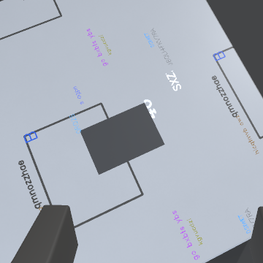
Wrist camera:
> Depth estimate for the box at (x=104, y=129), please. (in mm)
About 158 mm from the camera.
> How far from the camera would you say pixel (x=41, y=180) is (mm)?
Somewhere near 153 mm.
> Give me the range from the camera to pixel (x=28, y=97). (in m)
Maybe 0.164 m.
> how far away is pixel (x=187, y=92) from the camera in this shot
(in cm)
Maybe 16.0 cm.
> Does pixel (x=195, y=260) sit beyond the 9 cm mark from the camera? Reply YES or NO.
YES
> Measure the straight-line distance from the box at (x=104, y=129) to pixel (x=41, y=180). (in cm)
3.8 cm or so.
